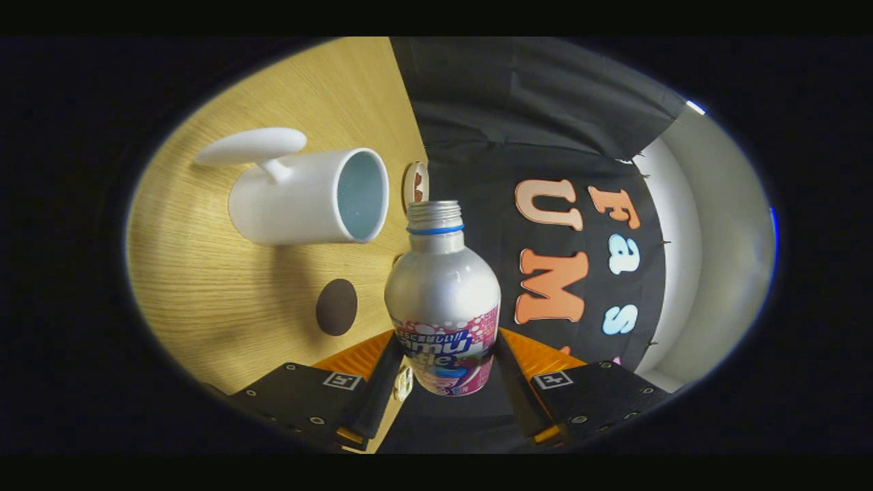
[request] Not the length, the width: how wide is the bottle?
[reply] 61 mm
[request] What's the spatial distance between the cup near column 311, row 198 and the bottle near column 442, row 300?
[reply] 91 mm
